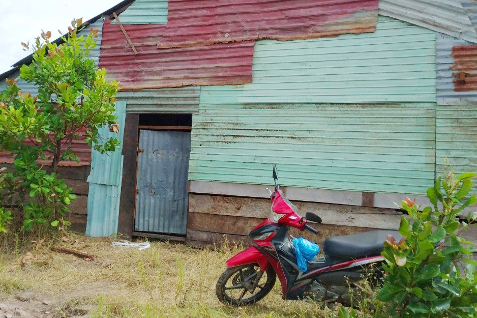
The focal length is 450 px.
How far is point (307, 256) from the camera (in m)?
4.32
